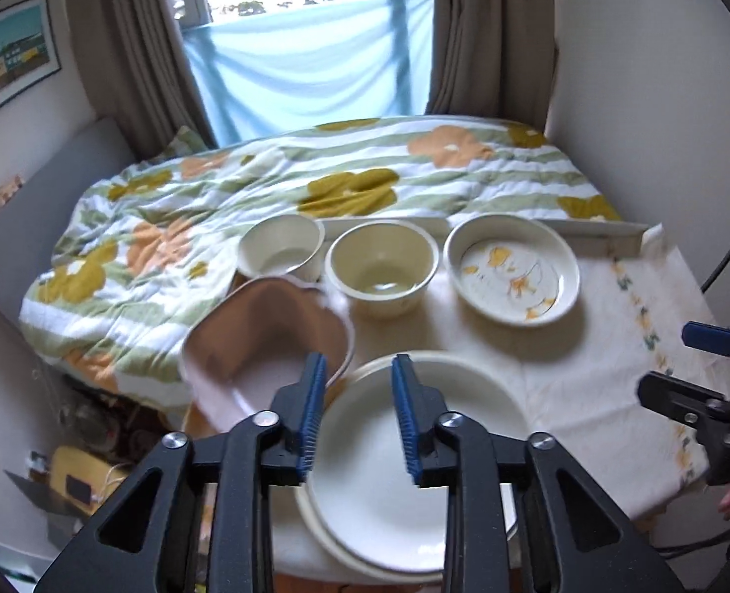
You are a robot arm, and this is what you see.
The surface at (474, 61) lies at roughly ninety-three centimetres from the camera.
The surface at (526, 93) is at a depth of ninety-eight centimetres.
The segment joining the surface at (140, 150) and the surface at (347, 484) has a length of one hundred seventy-two centimetres.
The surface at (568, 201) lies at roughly seventy centimetres from the camera.
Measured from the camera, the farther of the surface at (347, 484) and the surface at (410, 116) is the surface at (410, 116).
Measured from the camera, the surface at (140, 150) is one hundred thirteen centimetres away.
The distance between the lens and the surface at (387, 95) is one hundred twenty-two centimetres.
